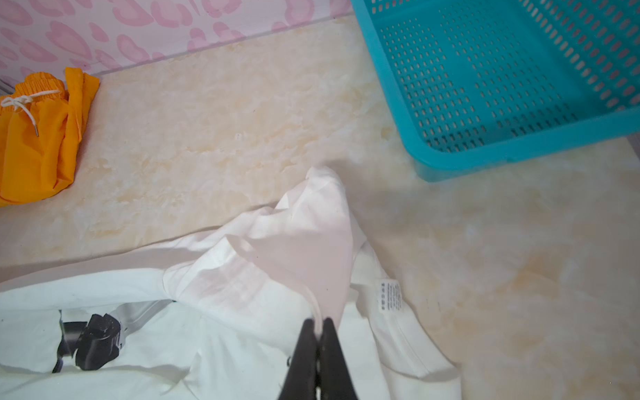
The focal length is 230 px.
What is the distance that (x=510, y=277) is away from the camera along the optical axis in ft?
0.743

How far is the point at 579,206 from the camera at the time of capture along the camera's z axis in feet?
0.776

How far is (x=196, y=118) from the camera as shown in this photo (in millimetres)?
394

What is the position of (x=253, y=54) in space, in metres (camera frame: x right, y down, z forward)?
(-0.122, -0.250, 0.423)

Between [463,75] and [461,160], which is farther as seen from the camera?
[463,75]

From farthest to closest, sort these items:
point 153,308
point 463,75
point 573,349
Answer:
point 463,75 > point 153,308 > point 573,349

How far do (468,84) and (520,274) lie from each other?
22.5 centimetres

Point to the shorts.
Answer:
(32, 153)

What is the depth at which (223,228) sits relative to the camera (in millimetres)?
297

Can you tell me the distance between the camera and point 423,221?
26.0 cm

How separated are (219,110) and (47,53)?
483mm

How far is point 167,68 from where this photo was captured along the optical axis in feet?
1.518

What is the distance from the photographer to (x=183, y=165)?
1.185ft

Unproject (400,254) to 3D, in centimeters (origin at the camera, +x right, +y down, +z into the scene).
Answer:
(8.6, 5.5, 25.3)

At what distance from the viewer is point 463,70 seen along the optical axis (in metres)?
0.318

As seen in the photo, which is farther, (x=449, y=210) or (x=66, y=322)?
(x=66, y=322)

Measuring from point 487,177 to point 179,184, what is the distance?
0.408 metres

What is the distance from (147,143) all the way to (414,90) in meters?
0.436
